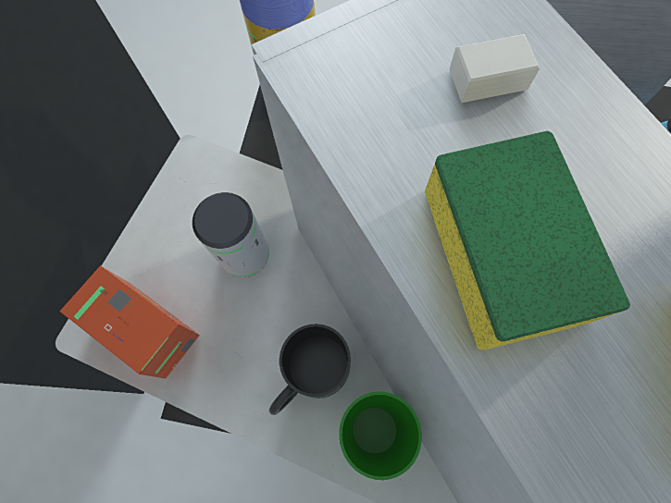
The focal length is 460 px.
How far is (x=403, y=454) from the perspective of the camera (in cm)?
46.8

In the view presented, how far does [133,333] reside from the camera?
504mm

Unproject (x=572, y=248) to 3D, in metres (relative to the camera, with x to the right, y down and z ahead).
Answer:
(0.117, -0.001, 0.225)

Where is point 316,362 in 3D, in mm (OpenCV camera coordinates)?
(-23, 137, 561)

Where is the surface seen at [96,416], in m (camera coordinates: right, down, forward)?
(-0.615, 0.427, 1.185)

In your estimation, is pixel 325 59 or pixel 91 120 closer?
pixel 325 59

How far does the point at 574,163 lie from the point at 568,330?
0.11 meters

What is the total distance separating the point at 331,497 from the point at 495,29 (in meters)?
1.10

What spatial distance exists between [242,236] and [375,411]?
258 millimetres

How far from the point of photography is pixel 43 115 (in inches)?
27.53

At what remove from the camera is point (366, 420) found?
538 millimetres

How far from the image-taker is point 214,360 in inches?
22.39

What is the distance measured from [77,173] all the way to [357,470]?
68.3cm

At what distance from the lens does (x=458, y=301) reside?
25.9 cm

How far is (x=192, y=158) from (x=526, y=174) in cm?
52.9

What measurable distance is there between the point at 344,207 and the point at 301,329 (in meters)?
0.25

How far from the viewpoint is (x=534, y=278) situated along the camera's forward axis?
221 millimetres

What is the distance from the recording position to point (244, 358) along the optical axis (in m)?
0.57

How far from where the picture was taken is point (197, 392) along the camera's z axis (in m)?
0.56
